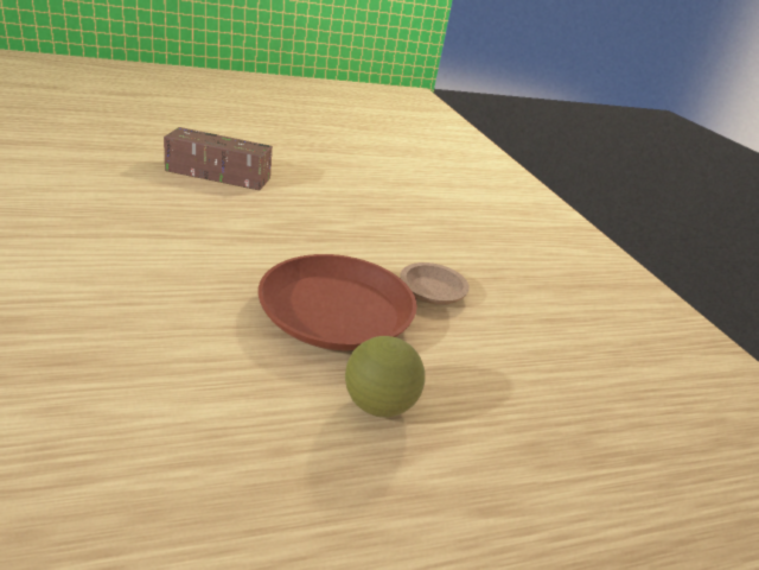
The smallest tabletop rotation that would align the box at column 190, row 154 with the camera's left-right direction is 8°.
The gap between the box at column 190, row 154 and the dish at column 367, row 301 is 14.2 cm.
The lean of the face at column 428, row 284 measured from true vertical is 90°.
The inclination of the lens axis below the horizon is 32°.
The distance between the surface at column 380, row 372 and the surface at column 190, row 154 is 32.9 cm.
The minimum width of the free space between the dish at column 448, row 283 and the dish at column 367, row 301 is 0.6 cm.
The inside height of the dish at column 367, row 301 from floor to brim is 1.2 cm.
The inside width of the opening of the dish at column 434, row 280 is 4.2 cm.
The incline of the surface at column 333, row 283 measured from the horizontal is 0°.
